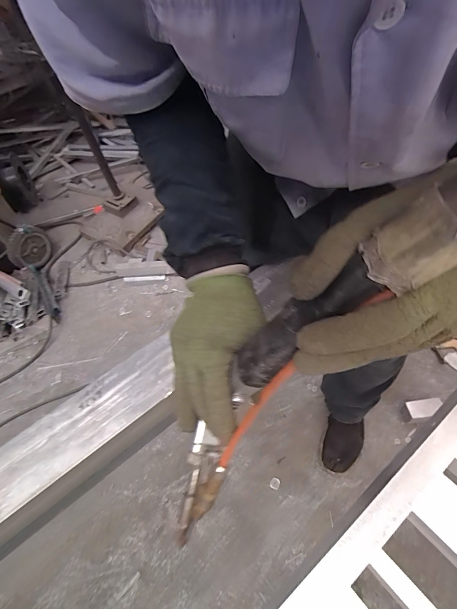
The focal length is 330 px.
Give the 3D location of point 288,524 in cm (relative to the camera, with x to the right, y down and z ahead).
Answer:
(15.8, 58.0, 84.5)

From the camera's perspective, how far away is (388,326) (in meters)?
0.18

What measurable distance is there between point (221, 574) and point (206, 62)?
1.01 m

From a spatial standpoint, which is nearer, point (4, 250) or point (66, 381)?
point (66, 381)

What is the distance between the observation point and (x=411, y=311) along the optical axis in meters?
0.18

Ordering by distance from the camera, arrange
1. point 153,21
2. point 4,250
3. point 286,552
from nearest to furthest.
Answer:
point 153,21, point 286,552, point 4,250

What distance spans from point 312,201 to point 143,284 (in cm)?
102.0

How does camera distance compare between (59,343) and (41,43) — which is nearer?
(41,43)

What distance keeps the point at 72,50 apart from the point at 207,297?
0.24 m

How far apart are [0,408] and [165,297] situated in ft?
2.27

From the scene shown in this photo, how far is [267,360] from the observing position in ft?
0.87

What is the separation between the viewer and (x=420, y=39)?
17.1 centimetres

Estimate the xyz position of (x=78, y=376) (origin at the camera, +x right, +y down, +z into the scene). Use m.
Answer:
(-0.540, 0.259, 1.162)

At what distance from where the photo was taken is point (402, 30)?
0.558 ft

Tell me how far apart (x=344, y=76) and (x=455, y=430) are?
37.5 centimetres

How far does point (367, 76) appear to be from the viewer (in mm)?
196

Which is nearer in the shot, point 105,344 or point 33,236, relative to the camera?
point 105,344

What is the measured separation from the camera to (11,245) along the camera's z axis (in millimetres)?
1366

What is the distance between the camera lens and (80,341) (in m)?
1.24

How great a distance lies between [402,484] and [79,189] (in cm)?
195.7

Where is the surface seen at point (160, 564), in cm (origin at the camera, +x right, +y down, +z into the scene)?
(-17.6, 67.3, 82.1)

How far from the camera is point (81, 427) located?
490mm

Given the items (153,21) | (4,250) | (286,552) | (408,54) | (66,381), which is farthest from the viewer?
(4,250)
